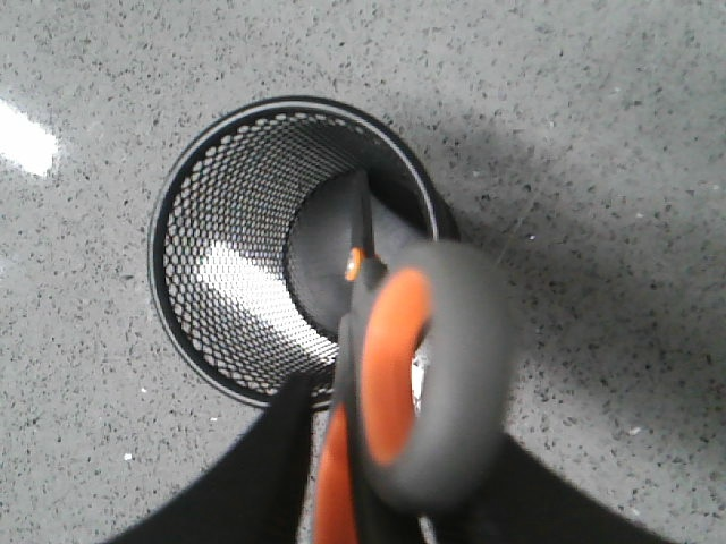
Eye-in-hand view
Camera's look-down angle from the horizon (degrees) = 76
